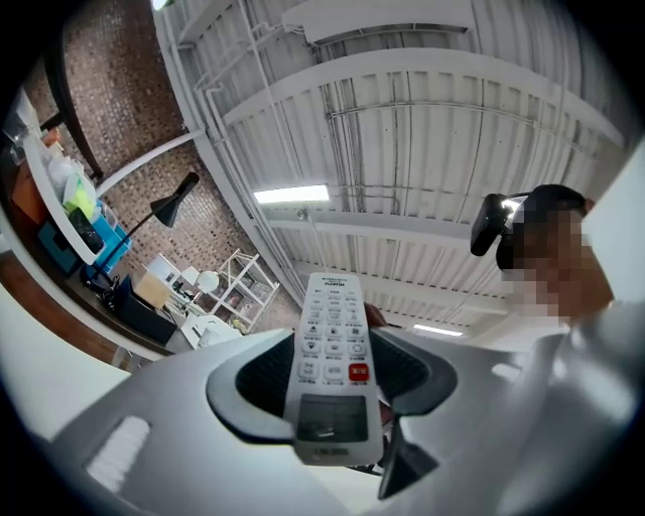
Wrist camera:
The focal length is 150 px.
the spot at (388, 281) to the spot at (446, 298) dist (feet)	4
farther item, the spot at (358, 212) vs the spot at (388, 281)	spot at (388, 281)
lens-to-spot at (199, 223) distance (feet)	7
distance between the spot at (358, 212) and the spot at (367, 138) (feet)	3
shallower of the spot at (311, 178) and the spot at (446, 298)	spot at (311, 178)
the spot at (367, 138) distance from lens (feet)	5
the spot at (199, 223) → the spot at (311, 178) length (feet)	6
